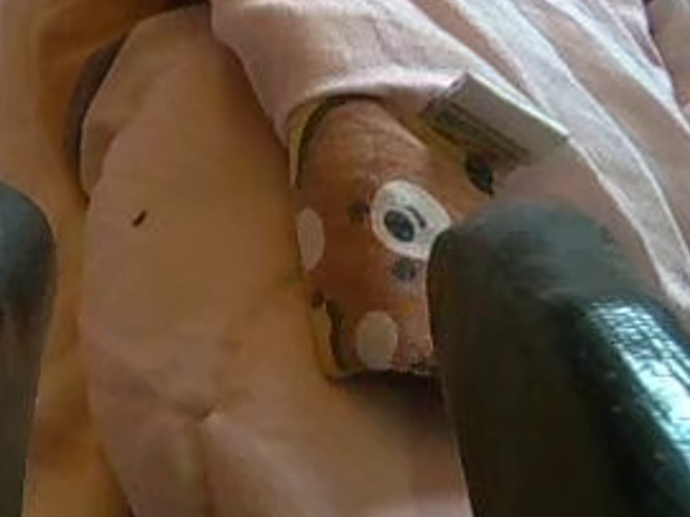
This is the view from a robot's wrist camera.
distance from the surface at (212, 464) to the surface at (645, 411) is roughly 98 millimetres
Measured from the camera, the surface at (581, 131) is 218 millimetres away.
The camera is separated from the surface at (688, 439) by 67 millimetres.
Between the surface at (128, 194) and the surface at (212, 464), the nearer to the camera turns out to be the surface at (212, 464).
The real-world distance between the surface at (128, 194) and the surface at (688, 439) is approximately 149 millimetres.
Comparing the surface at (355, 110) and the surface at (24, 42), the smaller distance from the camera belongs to the surface at (355, 110).
